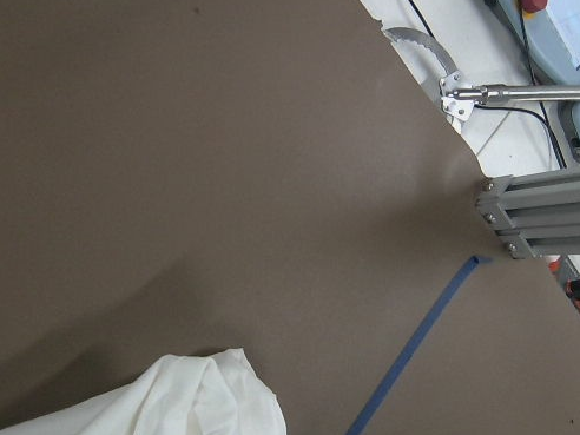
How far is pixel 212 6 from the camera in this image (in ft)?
1.159

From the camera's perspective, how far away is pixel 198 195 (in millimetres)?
339

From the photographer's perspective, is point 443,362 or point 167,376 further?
point 443,362

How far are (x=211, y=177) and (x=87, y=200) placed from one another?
7.6cm

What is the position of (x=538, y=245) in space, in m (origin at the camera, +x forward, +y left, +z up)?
(0.439, -0.197, -0.023)

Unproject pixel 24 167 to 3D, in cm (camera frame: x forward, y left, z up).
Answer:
(29.2, 14.2, 2.7)

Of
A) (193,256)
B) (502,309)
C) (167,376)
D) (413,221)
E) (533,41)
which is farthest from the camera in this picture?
(533,41)

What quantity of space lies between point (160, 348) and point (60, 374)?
0.055 meters

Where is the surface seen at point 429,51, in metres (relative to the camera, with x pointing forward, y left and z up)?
(0.580, -0.147, 0.175)

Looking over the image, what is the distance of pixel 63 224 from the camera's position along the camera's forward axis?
29.9 centimetres

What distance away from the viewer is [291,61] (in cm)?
37.9

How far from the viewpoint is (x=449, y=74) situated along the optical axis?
57.5 centimetres

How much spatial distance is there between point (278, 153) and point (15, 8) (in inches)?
6.87

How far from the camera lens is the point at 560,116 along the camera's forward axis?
0.675 metres

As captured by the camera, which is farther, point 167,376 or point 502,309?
point 502,309

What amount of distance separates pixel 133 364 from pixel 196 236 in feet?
0.271

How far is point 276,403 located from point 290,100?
7.76 inches

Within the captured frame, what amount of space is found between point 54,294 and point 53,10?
0.520ft

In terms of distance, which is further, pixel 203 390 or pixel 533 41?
pixel 533 41

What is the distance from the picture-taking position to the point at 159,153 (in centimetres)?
32.9

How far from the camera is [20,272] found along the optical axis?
287mm

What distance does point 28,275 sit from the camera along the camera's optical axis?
0.947 ft

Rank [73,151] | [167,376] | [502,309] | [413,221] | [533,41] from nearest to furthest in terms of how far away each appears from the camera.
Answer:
[167,376]
[73,151]
[413,221]
[502,309]
[533,41]
